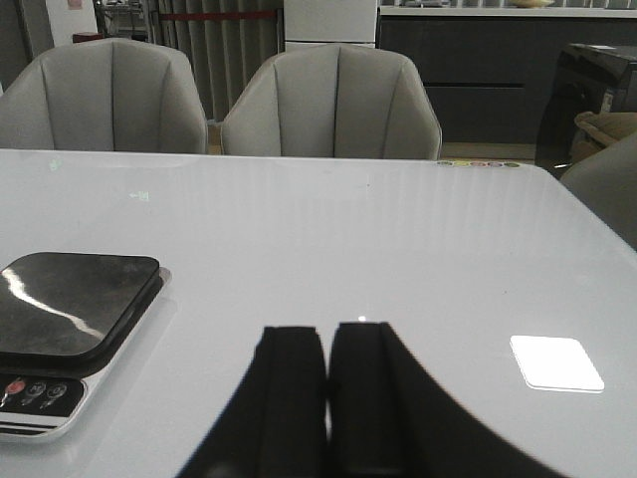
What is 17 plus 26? 43
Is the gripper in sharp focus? No, it looks blurry.
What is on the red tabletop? The tabletop is white, not red.
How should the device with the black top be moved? Lift it by its base, keeping it level.
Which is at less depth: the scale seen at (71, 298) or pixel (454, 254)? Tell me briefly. Going with the scale seen at (71, 298).
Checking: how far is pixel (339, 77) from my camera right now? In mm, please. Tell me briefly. About 1150 mm.
